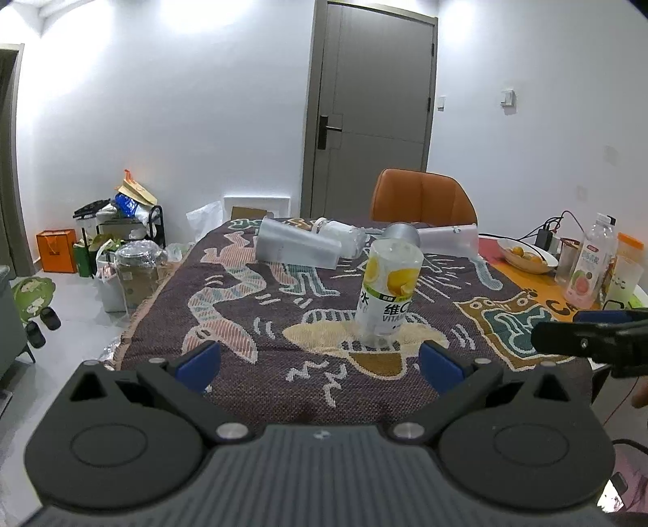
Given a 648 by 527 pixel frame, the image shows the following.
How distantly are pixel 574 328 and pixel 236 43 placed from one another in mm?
2157

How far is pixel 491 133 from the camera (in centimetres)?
124.5

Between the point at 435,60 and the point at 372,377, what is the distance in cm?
223.2

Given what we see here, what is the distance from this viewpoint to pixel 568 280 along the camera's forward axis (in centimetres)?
54.1

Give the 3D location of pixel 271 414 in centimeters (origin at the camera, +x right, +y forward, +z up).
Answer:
(-4.9, 26.8, -13.8)

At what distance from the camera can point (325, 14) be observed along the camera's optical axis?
1465 millimetres

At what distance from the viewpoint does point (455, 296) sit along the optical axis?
1.648 ft

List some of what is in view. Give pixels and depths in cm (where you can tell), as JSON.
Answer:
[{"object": "lemon-label cup", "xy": [386, 292], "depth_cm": 32.2}, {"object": "pink-label bottle", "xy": [589, 264]}, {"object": "patterned woven cloth", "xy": [250, 308], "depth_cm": 42.1}, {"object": "grey door", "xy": [370, 101], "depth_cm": 176.4}, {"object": "orange chair", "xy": [423, 197], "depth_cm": 113.9}, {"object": "fruit bowl", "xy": [526, 253], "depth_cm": 70.6}]

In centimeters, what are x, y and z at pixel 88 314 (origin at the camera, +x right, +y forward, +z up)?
(-144.0, 143.9, -26.4)

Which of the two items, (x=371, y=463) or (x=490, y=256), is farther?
(x=490, y=256)

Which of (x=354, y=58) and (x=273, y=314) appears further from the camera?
(x=354, y=58)

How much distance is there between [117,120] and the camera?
1564 millimetres

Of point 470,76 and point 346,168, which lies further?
point 346,168

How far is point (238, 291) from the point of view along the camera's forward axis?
0.46m

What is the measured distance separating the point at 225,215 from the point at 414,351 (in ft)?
5.81

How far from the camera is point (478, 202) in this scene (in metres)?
1.42

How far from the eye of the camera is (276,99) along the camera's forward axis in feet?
5.57

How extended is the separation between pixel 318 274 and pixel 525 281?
0.51 metres
